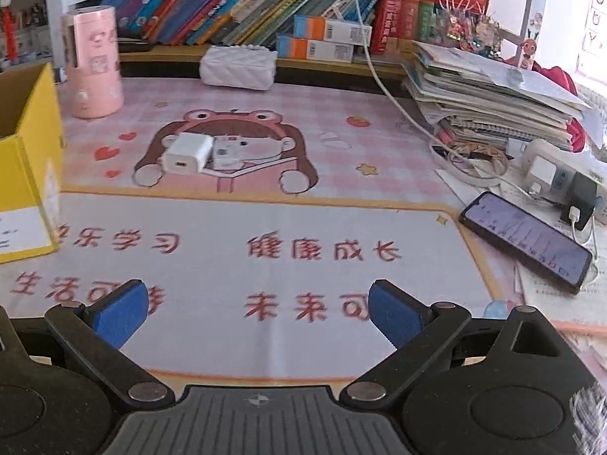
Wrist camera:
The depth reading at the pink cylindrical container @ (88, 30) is 17 inches.
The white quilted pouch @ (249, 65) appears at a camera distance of 23 inches.
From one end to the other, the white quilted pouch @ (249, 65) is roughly 5 inches.
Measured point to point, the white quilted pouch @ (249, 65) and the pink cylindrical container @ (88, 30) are 10 inches apart.
